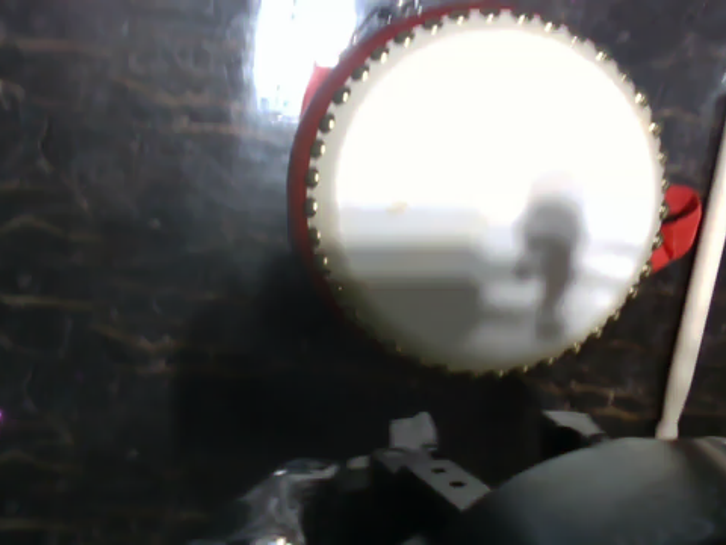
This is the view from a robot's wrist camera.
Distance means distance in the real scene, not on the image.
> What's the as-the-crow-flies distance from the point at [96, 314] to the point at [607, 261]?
28.8cm.
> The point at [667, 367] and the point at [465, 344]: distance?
20.5cm.
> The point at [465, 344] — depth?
31.5cm.
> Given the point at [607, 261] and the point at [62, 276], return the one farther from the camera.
The point at [62, 276].
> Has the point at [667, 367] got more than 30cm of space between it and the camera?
Yes.
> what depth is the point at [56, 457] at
42.7cm.
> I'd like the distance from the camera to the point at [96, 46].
37.4cm.
